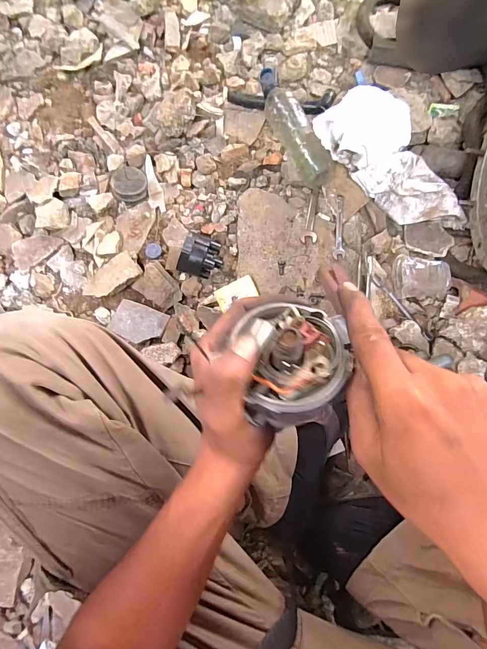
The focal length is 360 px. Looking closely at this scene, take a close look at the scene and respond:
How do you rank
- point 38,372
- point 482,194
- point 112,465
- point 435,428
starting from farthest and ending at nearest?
1. point 482,194
2. point 112,465
3. point 38,372
4. point 435,428

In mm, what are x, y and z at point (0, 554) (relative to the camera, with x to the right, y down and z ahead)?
(-378, 358, 560)

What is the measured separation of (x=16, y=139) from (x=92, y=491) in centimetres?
74.8

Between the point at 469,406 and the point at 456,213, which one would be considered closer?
the point at 469,406

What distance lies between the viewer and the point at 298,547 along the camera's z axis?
541mm

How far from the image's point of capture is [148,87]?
0.731 meters

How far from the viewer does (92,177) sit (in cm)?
70.7

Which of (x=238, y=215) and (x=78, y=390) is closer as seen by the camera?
(x=78, y=390)

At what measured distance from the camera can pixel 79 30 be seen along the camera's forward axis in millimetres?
749

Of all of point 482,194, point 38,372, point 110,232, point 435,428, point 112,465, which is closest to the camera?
point 435,428

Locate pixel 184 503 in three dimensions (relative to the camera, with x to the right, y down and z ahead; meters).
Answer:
(-0.042, 0.126, 0.254)

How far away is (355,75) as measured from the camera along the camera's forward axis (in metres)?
0.706

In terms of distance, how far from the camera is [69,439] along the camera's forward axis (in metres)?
0.275

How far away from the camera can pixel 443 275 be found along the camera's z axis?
61.7cm

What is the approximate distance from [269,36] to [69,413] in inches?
31.51

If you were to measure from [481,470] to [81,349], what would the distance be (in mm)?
284

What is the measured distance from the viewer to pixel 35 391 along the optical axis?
0.257m

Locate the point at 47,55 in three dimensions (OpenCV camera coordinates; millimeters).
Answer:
(-404, -554, 746)

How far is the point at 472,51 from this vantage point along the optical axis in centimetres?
61.9

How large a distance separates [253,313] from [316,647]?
1.131 ft

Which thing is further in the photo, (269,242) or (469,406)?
(269,242)

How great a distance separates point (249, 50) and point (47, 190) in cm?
48.0

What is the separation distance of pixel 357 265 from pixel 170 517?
0.519m
